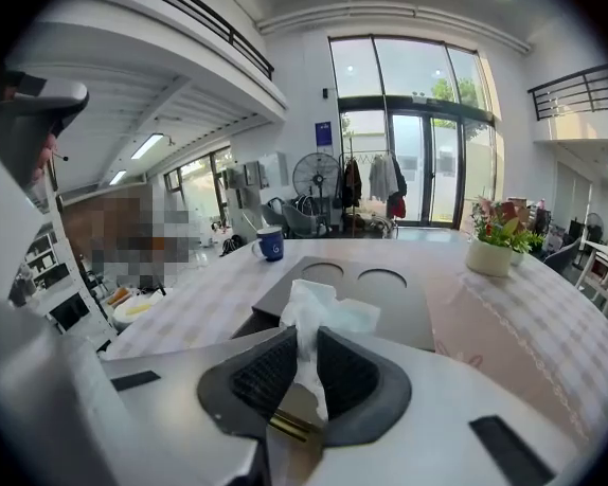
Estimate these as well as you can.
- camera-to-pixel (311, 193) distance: 3.16 m
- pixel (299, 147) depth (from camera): 3.02 m
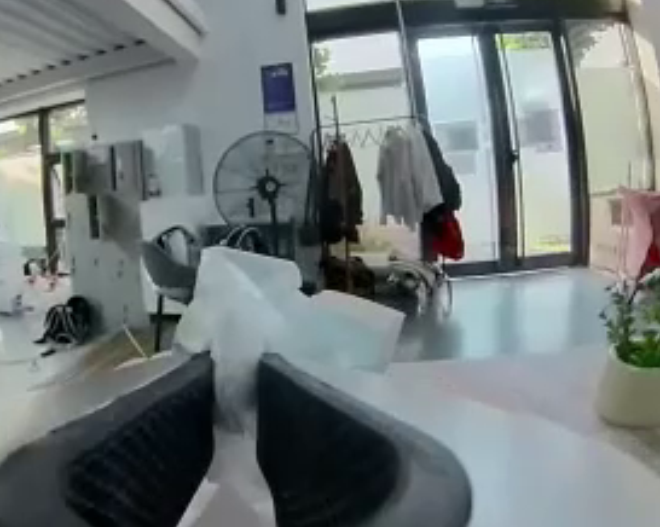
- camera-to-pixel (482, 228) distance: 3.67 m
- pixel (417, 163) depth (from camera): 2.97 m
